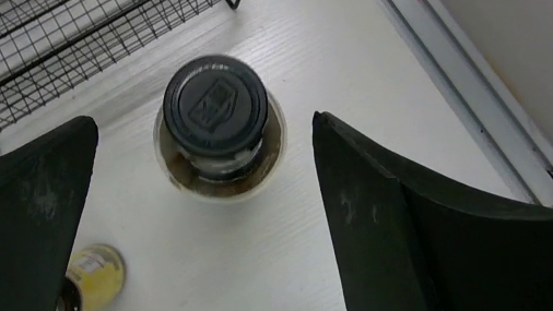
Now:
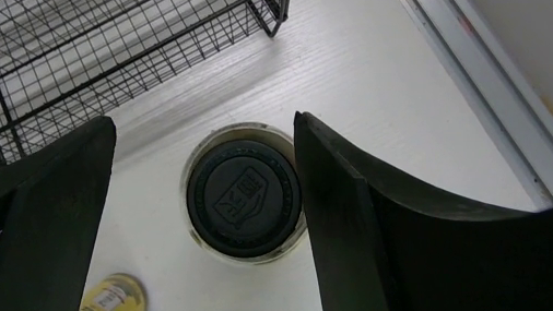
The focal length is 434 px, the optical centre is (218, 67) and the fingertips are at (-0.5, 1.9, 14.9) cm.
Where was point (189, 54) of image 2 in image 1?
[155, 23]
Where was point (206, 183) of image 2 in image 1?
[180, 96]
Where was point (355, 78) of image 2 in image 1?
[316, 44]
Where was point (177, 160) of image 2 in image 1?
[148, 131]
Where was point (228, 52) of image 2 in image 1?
[193, 25]
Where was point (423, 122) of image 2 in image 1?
[381, 83]
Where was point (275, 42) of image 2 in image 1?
[238, 14]
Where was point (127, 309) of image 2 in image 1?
[106, 273]
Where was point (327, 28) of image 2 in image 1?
out of view
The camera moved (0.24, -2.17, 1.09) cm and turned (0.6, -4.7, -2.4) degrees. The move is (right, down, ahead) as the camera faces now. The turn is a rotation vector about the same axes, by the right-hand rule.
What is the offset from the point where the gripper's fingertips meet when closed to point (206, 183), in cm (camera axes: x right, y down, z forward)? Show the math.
Match in image 1: (180, 96)
Lens distortion: small
With the camera's turn undone = (180, 96) rotated by (-0.6, 4.7, 2.4) degrees = (214, 100)
Parallax in y = 100 - 183 = -83 px
Pixels from centre = 100 - 67 = 33 px
Depth = (focal length * move down - pixels from centre * move ahead) / parallax = (434 * (-2.17) - 33 * 1.09) / (-83) = (-941.78 - 35.97) / (-83) = -977.75 / (-83) = 11.8 cm
Right of the camera = (x - centre x) * depth / focal length = (206 - 218) * 11.8 / 434 = -0.3 cm
Down from the camera = (y - centre y) * depth / focal length = (183 - 67) * 11.8 / 434 = 3.2 cm
Offset = (right, down, depth) - fingertips = (-0.3, 3.2, 11.8) - (-0.5, 1.9, 14.9) = (0.2, 1.3, -3.1) cm
Between the fingers? maybe
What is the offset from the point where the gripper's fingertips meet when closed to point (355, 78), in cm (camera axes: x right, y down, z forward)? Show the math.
Match in image 1: (316, 44)
Lens distortion: small
With the camera's turn undone = (316, 44) rotated by (-0.6, 4.7, 2.4) degrees = (355, 53)
Parallax in y = 53 - 78 = -25 px
Pixels from centre = 53 - 67 = -14 px
Depth = (focal length * move down - pixels from centre * move ahead) / parallax = (434 * (-2.17) - (-14) * 1.09) / (-25) = (-941.78 - (-15.26)) / (-25) = -926.52 / (-25) = 37.1 cm
Right of the camera = (x - centre x) * depth / focal length = (355 - 218) * 37.1 / 434 = 11.7 cm
Down from the camera = (y - centre y) * depth / focal length = (78 - 67) * 37.1 / 434 = 0.9 cm
Offset = (right, down, depth) - fingertips = (11.7, 0.9, 37.1) - (-0.5, 1.9, 14.9) = (12.2, -1.0, 22.2) cm
Between the fingers? no
